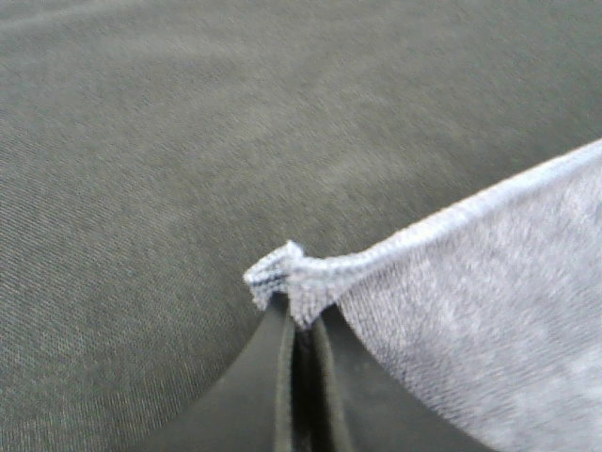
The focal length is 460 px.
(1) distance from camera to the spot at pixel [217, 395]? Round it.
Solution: Roughly 3 inches.
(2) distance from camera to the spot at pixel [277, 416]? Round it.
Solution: Roughly 3 inches.
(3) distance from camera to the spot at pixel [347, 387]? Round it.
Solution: Roughly 3 inches.
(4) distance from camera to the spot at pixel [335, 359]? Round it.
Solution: Roughly 3 inches.
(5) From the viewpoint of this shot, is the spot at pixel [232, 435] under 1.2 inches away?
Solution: No.
